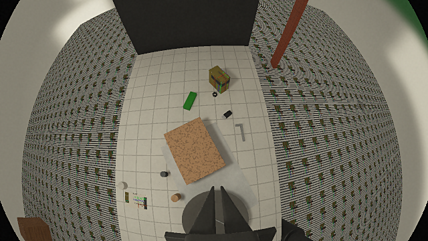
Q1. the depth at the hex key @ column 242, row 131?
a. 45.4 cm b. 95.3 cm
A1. a.

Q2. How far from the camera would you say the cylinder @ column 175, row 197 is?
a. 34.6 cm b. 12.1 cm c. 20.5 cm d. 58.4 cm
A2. a.

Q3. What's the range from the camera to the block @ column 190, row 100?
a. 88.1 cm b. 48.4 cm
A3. b.

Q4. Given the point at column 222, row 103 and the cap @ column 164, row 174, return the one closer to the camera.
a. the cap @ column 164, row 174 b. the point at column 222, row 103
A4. a.

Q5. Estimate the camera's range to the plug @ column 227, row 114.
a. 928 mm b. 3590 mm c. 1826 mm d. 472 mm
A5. d.

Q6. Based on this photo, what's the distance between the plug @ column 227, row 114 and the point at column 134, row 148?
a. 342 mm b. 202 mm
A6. a.

